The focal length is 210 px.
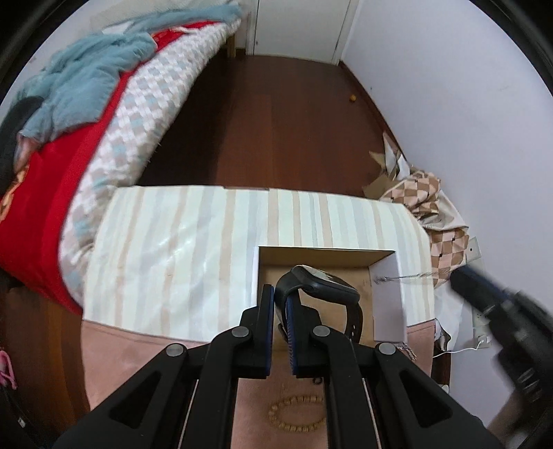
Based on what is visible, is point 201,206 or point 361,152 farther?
point 361,152

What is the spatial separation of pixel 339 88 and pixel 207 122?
3.608 ft

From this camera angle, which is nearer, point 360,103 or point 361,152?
point 361,152

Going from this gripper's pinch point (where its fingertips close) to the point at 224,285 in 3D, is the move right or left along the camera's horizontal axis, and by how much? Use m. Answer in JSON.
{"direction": "left", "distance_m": 0.070}

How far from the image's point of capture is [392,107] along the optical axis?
3.333ft

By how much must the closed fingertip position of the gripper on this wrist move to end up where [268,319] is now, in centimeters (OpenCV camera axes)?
(-0.4, 0.2, -4.4)

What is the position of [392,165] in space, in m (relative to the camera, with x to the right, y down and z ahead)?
(0.451, -0.272, 0.714)

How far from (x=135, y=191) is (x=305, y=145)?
34.76 inches

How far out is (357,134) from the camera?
111.4 cm

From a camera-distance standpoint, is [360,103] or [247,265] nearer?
[247,265]

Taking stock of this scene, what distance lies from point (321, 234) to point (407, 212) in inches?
7.56

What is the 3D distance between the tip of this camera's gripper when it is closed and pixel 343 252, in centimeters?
13.1

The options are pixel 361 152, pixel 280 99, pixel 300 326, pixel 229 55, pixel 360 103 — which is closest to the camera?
pixel 300 326

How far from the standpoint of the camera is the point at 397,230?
12.98 inches

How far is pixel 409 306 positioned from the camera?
0.927 ft

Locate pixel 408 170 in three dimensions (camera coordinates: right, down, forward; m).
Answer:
(0.550, -0.273, 0.746)

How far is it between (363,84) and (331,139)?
83.3cm

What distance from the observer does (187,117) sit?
992mm

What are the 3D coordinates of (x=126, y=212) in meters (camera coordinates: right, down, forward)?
(-0.248, -0.037, 0.282)

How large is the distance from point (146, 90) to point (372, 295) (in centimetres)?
69.4

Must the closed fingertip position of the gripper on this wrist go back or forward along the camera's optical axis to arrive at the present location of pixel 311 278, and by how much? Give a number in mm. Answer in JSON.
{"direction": "back", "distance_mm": 20}

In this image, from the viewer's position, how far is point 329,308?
26.7 centimetres

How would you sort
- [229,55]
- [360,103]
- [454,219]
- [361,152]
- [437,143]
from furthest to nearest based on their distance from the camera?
[229,55], [360,103], [361,152], [437,143], [454,219]

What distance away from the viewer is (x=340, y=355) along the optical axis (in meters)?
0.063

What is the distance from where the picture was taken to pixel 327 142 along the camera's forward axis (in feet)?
3.406

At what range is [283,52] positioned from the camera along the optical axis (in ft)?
4.919

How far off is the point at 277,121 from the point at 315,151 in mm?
288
